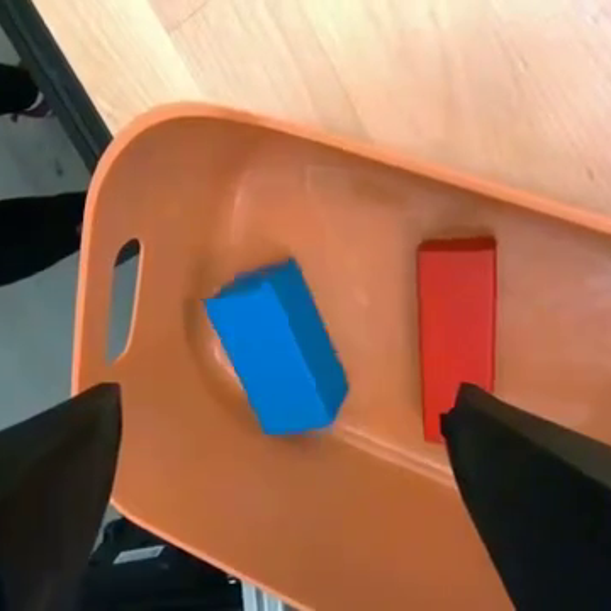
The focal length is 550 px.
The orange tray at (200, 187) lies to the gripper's left.
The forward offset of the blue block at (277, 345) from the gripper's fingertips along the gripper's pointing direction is 0.088 m.
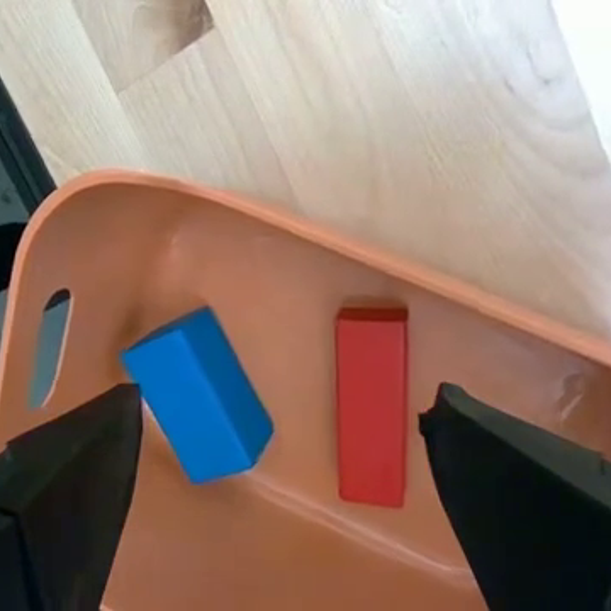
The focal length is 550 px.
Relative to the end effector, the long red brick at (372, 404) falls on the right.
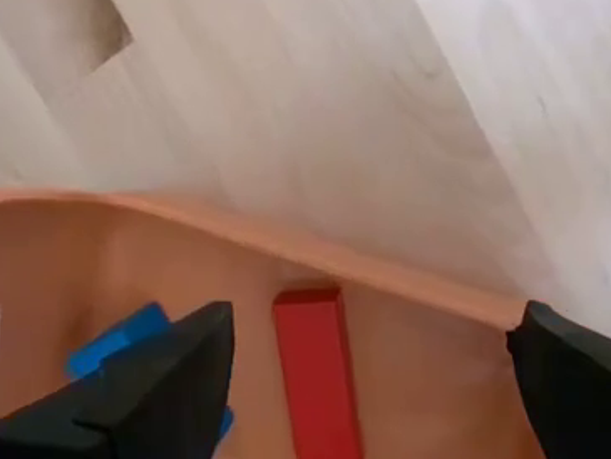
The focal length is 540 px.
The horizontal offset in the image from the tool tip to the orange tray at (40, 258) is 0.108 m left.
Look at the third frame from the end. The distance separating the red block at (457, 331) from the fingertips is 0.103 m.
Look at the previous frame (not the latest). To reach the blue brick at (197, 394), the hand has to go left.
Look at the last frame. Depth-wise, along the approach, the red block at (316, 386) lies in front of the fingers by 0.076 m.
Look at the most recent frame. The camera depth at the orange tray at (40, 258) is 0.183 m.
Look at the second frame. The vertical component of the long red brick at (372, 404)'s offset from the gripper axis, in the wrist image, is 0.047 m down.
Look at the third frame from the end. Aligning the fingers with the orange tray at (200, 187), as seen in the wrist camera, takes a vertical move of 0.028 m up.
